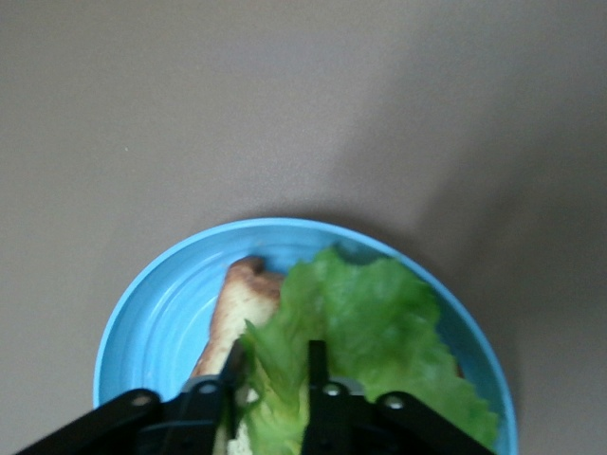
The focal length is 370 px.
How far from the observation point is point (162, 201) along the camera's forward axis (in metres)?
0.205

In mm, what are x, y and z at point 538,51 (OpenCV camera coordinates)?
(102, -78, 160)

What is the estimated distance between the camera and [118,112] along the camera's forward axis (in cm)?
20.6

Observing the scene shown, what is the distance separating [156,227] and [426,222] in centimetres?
14.6

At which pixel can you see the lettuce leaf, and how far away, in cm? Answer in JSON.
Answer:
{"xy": [365, 322], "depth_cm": 14.2}

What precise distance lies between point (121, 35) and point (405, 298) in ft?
0.664

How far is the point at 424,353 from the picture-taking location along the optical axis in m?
0.139

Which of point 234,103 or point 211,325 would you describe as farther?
point 234,103

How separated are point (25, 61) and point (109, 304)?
15.3 centimetres

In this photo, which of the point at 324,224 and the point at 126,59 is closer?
the point at 324,224

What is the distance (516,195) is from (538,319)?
5.9 cm

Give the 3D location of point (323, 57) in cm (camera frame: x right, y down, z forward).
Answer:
(0.9, -8.4, 17.9)

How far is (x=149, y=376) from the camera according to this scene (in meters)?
0.214

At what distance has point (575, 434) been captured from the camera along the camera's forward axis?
0.171 meters

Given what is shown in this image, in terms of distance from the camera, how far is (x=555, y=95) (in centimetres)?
16.0

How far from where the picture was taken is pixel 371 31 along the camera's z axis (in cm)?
17.3

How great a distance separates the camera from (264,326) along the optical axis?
14.2 centimetres
